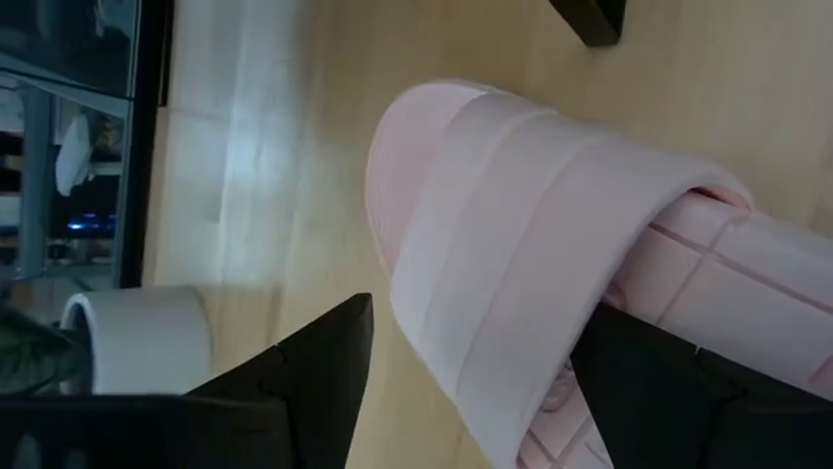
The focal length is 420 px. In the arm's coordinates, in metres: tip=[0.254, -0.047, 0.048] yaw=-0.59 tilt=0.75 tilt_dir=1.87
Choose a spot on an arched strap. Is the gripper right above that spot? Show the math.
Arched strap: pixel (521, 248)
Where the gripper would land: (553, 298)
Error right in the image ≈ 0.017 m (measured parallel to the ground, though from here the point appears left of the landing spot)
Error up in the image ≈ 0.015 m
Image right, in the arm's axes = (cos(yaw), sin(yaw)) = (cos(-0.59), sin(-0.59)) = (0.831, -0.556)
Image up, in the arm's axes = (-sin(yaw), cos(yaw)) = (0.556, 0.831)
Move = error right * image right + error up * image up = 0.017 * (0.831, -0.556) + 0.015 * (0.556, 0.831) = (0.022, 0.003) m
Target = tip + move = (0.254, -0.047) + (0.022, 0.003) = (0.276, -0.044) m
Length of the move = sqrt(0.022^2 + 0.003^2) = 0.022 m
Lined up (within 0.02 m)? 0.022 >= 0.02, so no
